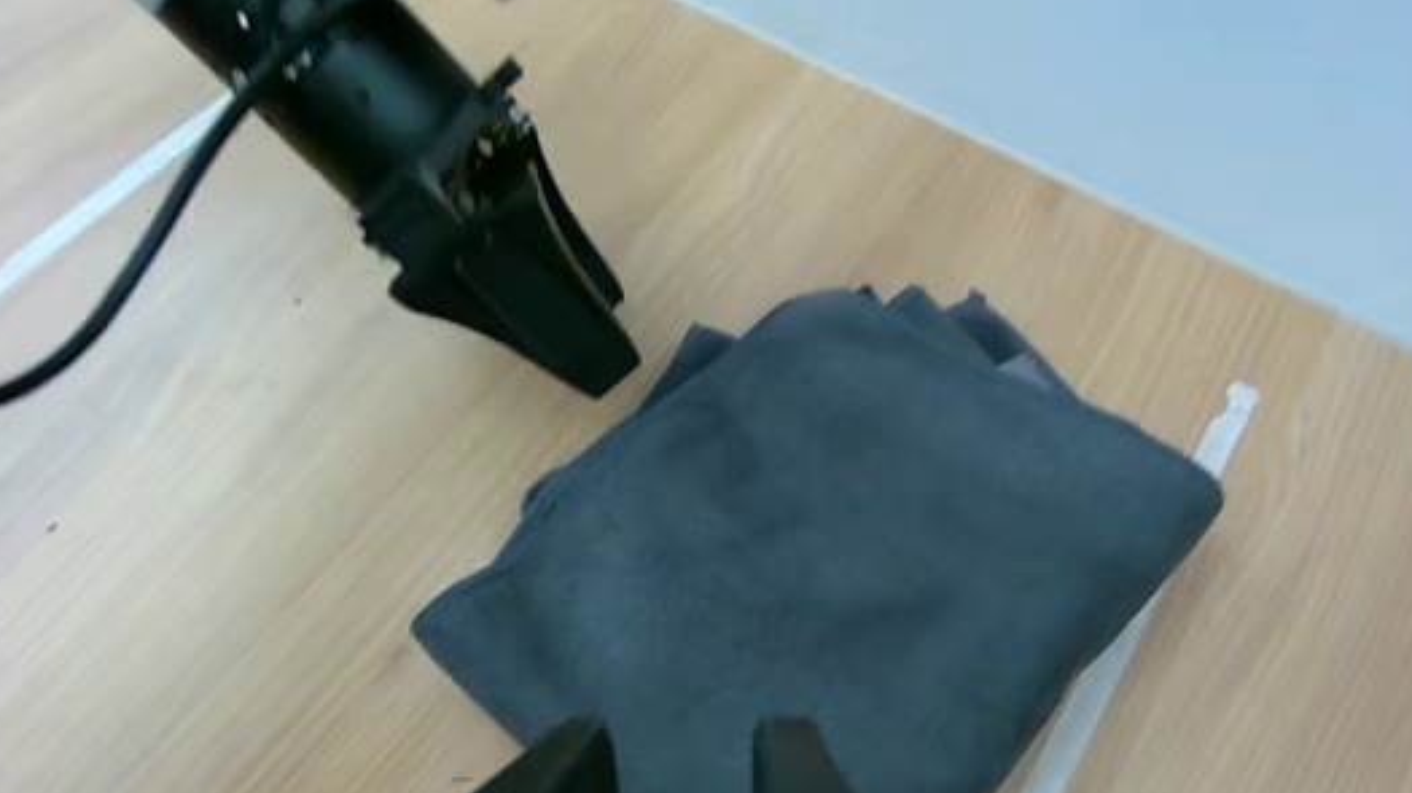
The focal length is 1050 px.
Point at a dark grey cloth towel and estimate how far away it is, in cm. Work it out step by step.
Location: (870, 536)
Edge pixels: (640, 410), (1021, 750)
Apparent size = sqrt((1021 - 640)^2 + (750 - 410)^2) = 511 px
Physical size: about 17.0 cm
Depth = focal length * physical size / apparent size = 1050 * 17.0 / 511 = 34.9 cm
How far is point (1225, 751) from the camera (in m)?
0.348
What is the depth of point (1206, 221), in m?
0.438
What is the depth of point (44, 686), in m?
0.340
